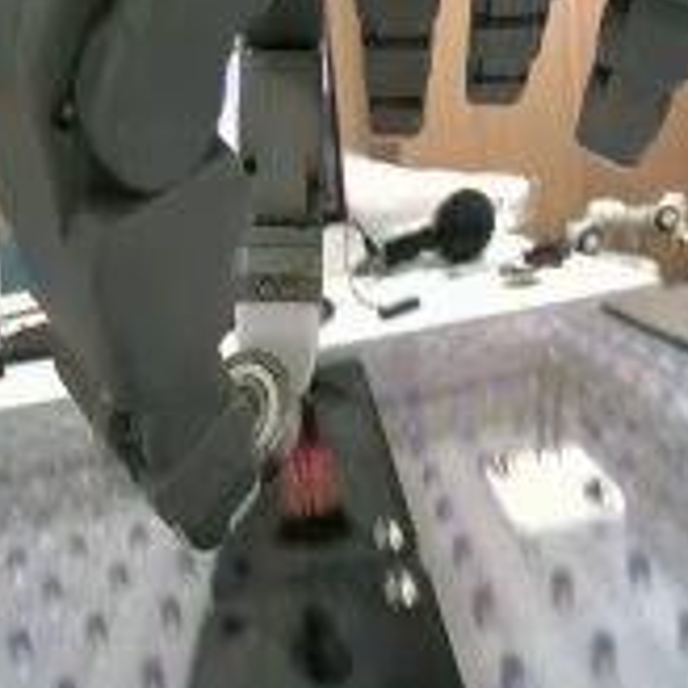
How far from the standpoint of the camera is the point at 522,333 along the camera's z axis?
0.393 m

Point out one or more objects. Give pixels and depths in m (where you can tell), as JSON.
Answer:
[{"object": "dark strip", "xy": [333, 685], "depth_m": 0.144}, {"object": "bearing", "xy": [262, 396]}, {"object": "small white plate", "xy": [555, 488], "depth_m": 0.205}]

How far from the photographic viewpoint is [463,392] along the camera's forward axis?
316 mm

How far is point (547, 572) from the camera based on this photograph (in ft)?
0.587

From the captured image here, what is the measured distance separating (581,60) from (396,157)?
91.0 cm

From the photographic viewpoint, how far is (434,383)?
0.336m

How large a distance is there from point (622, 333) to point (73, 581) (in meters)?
0.319

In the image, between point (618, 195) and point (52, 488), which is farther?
point (618, 195)

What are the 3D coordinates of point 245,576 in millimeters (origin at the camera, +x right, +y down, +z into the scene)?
(-32, 57, 189)

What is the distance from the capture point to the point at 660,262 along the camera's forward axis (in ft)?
9.050

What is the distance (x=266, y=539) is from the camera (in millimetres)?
205

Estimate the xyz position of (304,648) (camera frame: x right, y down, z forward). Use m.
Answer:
(-0.011, 0.061, 0.157)

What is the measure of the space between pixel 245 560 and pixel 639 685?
120 mm

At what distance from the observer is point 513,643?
0.515 ft

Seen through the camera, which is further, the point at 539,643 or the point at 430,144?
the point at 430,144

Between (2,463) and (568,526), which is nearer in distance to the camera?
(568,526)

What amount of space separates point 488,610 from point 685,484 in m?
0.092

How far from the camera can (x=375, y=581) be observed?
17.6 cm
